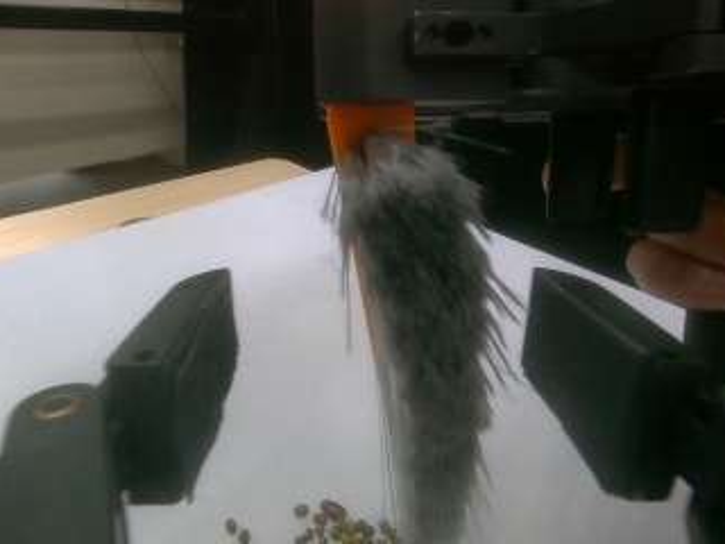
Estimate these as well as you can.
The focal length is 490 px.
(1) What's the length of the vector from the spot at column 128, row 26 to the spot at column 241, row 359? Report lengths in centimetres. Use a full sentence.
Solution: From the spot at column 128, row 26 to the spot at column 241, row 359 it is 104.3 cm.
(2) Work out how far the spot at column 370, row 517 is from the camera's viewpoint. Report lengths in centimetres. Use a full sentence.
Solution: The distance from the camera to the spot at column 370, row 517 is 21.8 cm.
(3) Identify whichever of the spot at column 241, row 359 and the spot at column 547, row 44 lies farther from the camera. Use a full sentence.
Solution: Of the spot at column 241, row 359 and the spot at column 547, row 44, the more remote from the camera is the spot at column 241, row 359.
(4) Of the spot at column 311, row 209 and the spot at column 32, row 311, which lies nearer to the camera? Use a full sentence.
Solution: Weighing the spot at column 311, row 209 against the spot at column 32, row 311 for camera distance, the nearer is the spot at column 32, row 311.
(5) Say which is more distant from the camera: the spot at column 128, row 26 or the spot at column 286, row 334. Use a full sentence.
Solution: Of the spot at column 128, row 26 and the spot at column 286, row 334, the more remote from the camera is the spot at column 128, row 26.
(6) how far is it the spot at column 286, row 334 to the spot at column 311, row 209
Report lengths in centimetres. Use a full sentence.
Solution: The spot at column 311, row 209 lies at a distance from the spot at column 286, row 334 of about 19.4 cm.
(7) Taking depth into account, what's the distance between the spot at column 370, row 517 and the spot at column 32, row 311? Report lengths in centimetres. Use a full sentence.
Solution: The actual distance between the spot at column 370, row 517 and the spot at column 32, row 311 is close to 23.4 cm.
